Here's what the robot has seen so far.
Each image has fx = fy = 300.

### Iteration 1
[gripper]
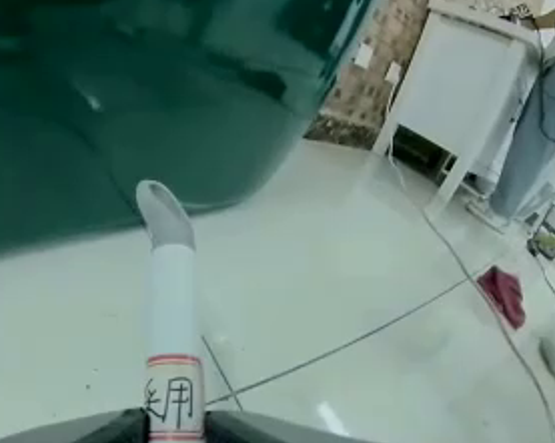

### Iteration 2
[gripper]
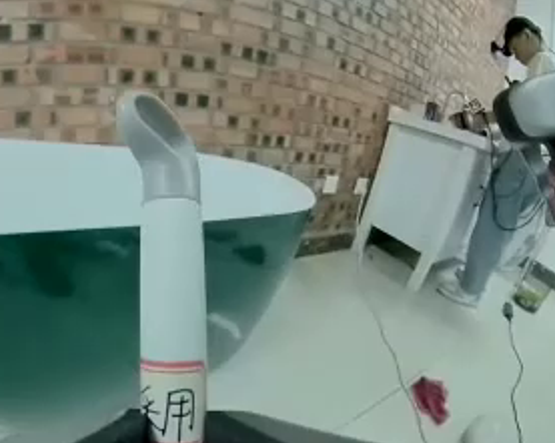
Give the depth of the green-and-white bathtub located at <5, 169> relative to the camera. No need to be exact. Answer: Around 59 cm.
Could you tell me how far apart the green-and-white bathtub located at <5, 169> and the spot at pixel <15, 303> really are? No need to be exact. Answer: 59 cm or so.
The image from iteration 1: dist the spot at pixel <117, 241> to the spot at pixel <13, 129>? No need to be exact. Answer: Looks like 22 cm.
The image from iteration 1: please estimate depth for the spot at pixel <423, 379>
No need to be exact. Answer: 41 cm, roughly.
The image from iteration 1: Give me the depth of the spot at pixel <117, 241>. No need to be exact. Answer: Depth: 38 cm.
